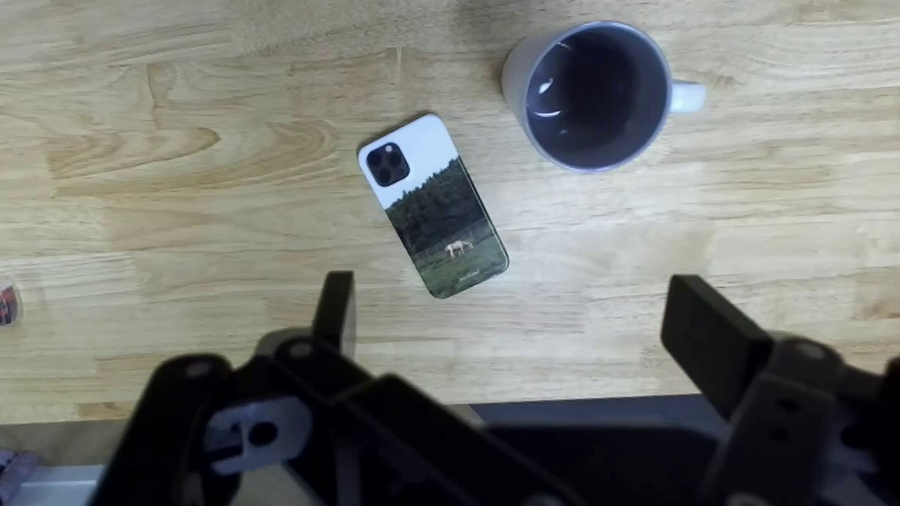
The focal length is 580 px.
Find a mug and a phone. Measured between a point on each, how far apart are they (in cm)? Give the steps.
Mug: pixel (594, 96), depth ≈ 42.9 cm
Phone: pixel (438, 206), depth ≈ 47.1 cm
Gap in the image plane ≈ 13.9 cm
Depth gap = 47.1 - 42.9 = 4.2 cm
Distance = sqrt(gap in the image plane^2 + depth gap^2) = sqrt(13.9^2 + 4.2^2) = 14.5 cm
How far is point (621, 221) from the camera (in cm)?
48.3
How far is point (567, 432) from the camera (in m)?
0.095
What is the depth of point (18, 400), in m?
0.554
